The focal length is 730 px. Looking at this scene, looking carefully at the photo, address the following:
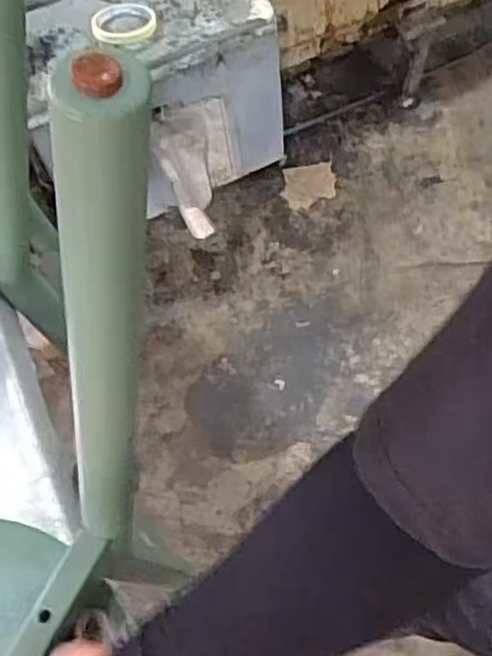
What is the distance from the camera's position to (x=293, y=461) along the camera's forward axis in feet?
4.431

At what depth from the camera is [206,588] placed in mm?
408

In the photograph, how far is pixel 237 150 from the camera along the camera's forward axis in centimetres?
130.9

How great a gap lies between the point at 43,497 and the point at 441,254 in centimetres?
109.1

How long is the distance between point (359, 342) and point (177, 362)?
0.366m

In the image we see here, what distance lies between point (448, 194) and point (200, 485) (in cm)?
82.8

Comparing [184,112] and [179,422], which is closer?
[184,112]

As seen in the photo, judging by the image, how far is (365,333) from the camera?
1462mm

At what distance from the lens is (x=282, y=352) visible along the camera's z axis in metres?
1.458

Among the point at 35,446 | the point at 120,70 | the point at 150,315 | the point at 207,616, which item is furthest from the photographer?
the point at 150,315

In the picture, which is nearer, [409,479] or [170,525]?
[409,479]

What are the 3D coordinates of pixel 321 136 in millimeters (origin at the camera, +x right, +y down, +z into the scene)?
(174, -438, 1689)

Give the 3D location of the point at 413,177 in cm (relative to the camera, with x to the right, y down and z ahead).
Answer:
(37.8, -33.7, 164.8)

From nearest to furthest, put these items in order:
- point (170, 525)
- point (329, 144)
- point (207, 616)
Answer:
point (207, 616), point (170, 525), point (329, 144)

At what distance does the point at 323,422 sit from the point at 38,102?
0.742 metres

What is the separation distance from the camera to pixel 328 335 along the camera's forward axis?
1.472 metres

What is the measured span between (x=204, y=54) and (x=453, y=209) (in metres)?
0.718

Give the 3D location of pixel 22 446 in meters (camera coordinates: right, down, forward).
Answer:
(-0.212, 0.113, 0.700)

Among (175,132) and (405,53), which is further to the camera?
(405,53)

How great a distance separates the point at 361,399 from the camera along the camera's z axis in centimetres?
139.7

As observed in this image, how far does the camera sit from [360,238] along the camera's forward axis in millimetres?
1570

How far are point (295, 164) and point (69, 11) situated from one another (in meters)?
0.655

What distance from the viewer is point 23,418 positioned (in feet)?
2.313
